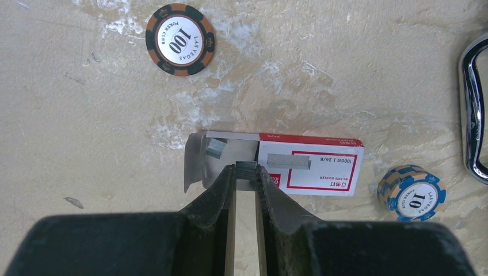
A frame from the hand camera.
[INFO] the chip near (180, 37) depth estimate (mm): 144
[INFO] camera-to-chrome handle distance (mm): 152
